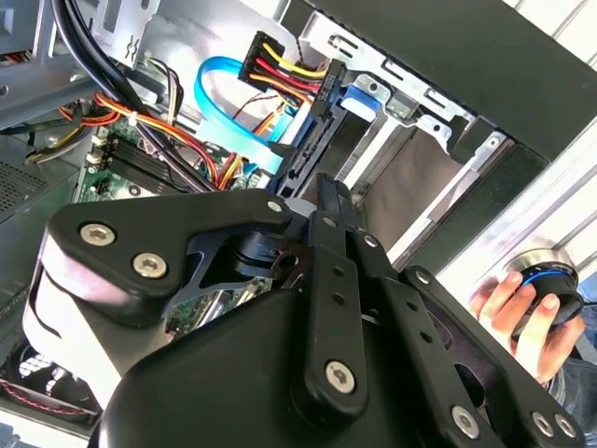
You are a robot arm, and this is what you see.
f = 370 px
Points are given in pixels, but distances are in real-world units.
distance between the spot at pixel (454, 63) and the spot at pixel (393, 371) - 4.8 inches
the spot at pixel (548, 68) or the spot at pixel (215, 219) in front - The spot at pixel (215, 219)
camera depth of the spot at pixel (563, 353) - 14.8 inches
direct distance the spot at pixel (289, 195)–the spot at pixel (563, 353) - 14.2 inches
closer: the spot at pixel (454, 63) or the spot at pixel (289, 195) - The spot at pixel (454, 63)
